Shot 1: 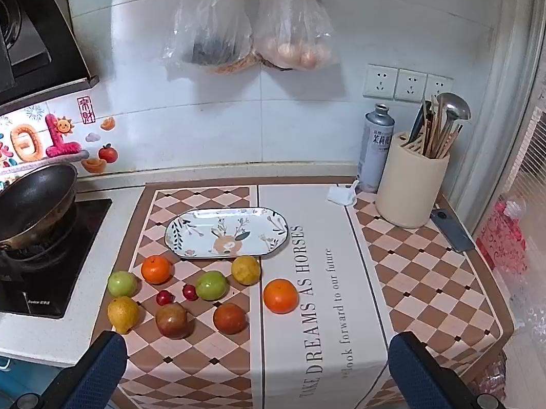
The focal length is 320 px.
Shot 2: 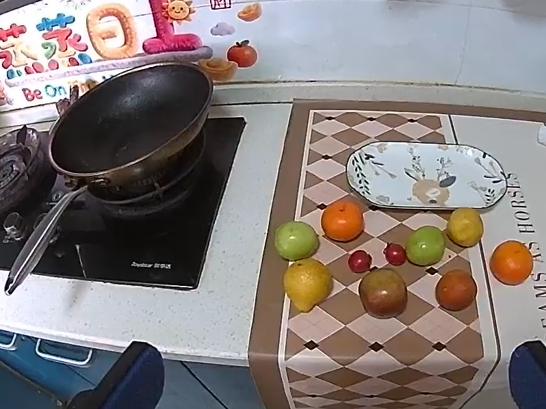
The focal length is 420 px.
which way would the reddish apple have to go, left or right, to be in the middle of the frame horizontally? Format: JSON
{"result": "left"}

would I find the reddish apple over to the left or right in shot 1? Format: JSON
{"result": "left"}

